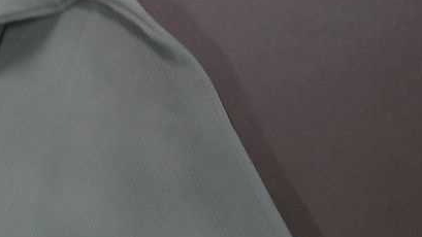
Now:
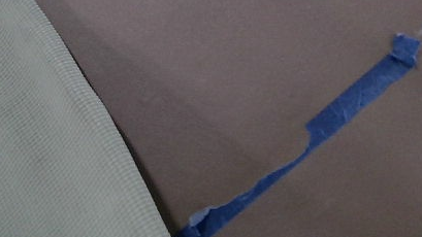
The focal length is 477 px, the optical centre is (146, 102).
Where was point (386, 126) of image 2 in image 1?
out of view
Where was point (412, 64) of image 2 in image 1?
out of view
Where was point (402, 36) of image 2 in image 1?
out of view
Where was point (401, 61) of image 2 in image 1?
out of view
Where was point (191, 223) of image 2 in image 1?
out of view
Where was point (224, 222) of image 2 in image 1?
out of view
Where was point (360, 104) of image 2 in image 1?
out of view
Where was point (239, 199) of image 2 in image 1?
out of view
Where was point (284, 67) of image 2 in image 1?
out of view
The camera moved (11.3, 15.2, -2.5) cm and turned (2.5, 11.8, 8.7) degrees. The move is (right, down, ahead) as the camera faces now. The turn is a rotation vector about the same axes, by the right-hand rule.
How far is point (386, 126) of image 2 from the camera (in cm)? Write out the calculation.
In image 1: out of view, so can't triangulate
Depth ≈ 18.6 cm
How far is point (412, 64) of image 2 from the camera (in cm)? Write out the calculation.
In image 1: out of view, so can't triangulate
Depth ≈ 18.7 cm
